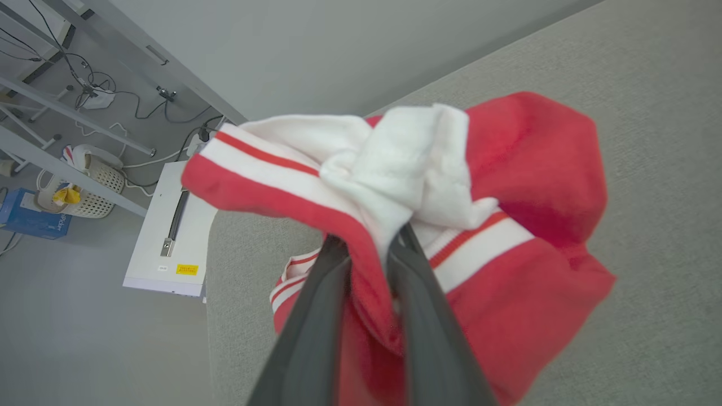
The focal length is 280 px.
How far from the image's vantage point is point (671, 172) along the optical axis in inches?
7.54

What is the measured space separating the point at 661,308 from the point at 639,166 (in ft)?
0.34

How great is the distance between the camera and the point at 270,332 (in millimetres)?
257

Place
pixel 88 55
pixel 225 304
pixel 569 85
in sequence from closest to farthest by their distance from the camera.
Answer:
1. pixel 569 85
2. pixel 225 304
3. pixel 88 55

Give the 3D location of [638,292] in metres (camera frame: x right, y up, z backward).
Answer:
(0.189, -0.068, -0.180)

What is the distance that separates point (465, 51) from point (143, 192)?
103.8 cm

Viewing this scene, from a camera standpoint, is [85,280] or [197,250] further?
[85,280]

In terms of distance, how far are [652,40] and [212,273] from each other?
19.98 inches

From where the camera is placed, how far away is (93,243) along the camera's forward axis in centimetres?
90.1

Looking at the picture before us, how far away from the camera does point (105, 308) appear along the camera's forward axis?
0.78m

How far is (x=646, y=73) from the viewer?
22.4 cm

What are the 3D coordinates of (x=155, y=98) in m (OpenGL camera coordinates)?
(-0.841, 0.387, -1.097)

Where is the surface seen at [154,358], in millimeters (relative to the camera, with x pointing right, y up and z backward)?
(-525, -417, -670)

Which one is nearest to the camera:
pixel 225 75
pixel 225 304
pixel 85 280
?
pixel 225 304

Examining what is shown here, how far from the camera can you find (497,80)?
0.28 meters

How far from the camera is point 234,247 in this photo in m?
0.32

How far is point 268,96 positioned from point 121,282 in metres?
0.76

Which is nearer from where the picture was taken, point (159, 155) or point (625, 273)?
point (625, 273)

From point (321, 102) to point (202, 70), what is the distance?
211 mm

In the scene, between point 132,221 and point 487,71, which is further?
point 132,221

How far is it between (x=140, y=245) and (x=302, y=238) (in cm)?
55.0

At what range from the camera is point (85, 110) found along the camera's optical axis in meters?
1.24

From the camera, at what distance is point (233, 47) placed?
41.6cm
